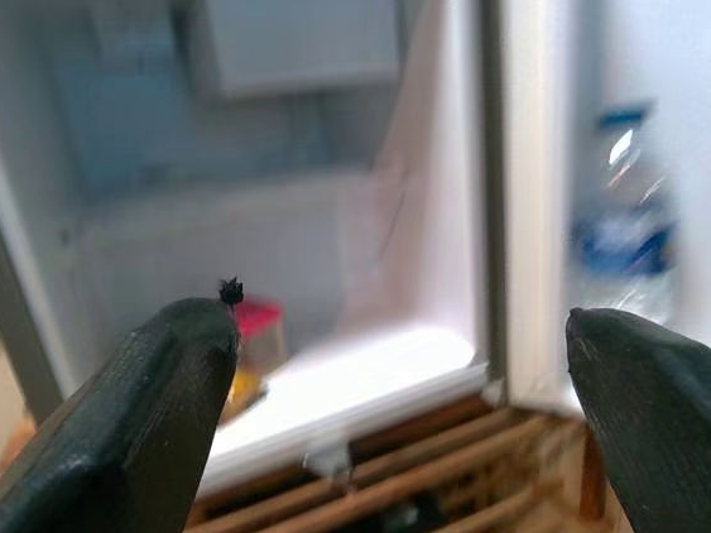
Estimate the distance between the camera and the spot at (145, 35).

About 601 millimeters

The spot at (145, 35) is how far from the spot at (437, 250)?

About 419 millimeters

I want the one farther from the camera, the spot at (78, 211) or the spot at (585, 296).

The spot at (78, 211)

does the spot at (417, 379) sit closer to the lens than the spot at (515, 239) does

No

